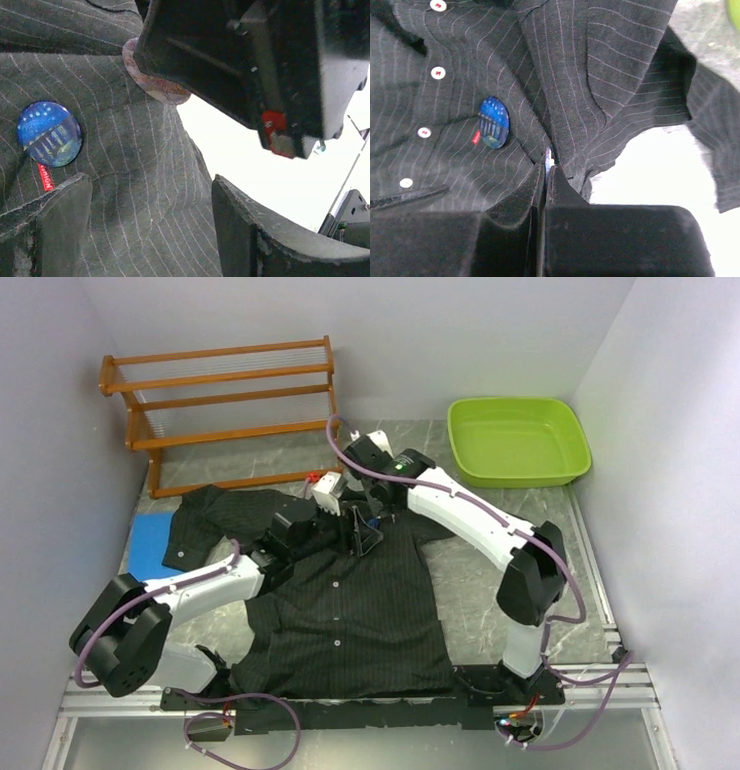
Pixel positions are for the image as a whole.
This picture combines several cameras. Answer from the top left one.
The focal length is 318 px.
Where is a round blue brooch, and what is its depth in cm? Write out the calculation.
Position in the image: (48, 133)
Edges: (23, 110), (75, 157)
Apparent span = sqrt((75 - 23)^2 + (157 - 110)^2) = 70 px
True span ≈ 4.3 cm
Depth = focal length * true span / apparent span = 318 * 4.3 / 70 = 19.5 cm
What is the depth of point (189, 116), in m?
0.384
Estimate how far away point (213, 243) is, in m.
0.338
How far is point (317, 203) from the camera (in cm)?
46.2
